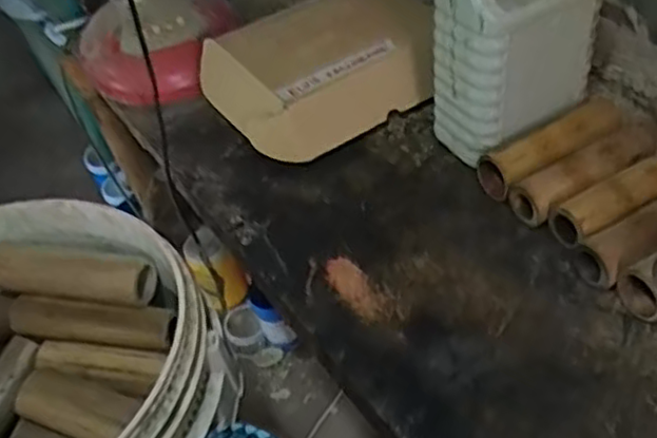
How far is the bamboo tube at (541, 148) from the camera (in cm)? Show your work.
Endpoints: (481, 186), (614, 102)
Physical size ≈ 18.3 cm
Size in the image = √((614 − 481)² + (186 − 102)²) = 157 px
Focal length ≈ 710 px
Depth = focal length × physical size / size in the image = 710 × 18.3 / 157 = 82.8 cm
